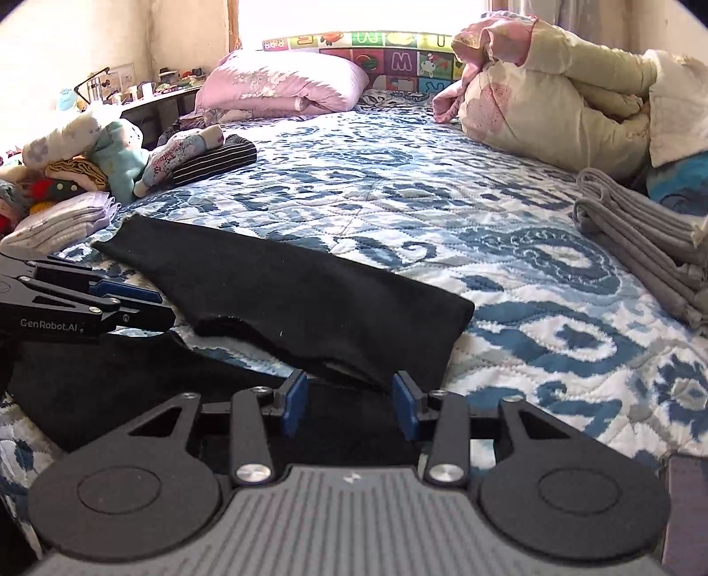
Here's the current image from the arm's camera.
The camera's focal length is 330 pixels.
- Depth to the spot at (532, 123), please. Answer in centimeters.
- 60.7 centimeters
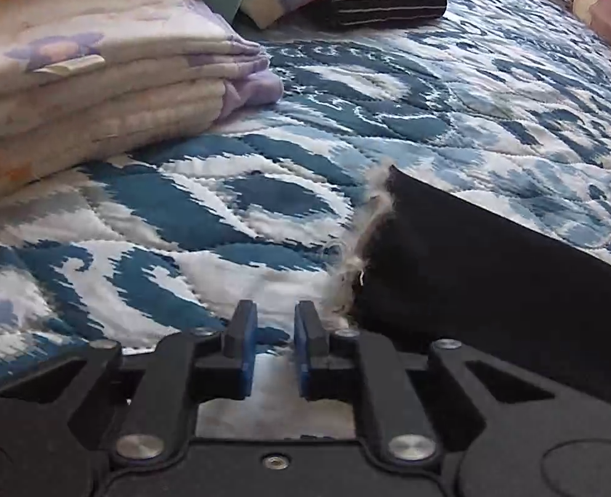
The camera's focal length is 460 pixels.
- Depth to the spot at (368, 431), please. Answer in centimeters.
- 6.9 centimeters
